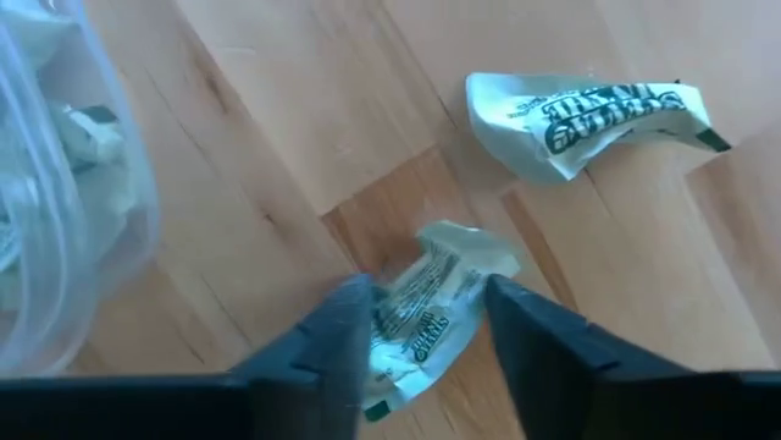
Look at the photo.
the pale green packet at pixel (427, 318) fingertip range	14 mm
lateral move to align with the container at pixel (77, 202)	left: 80 mm
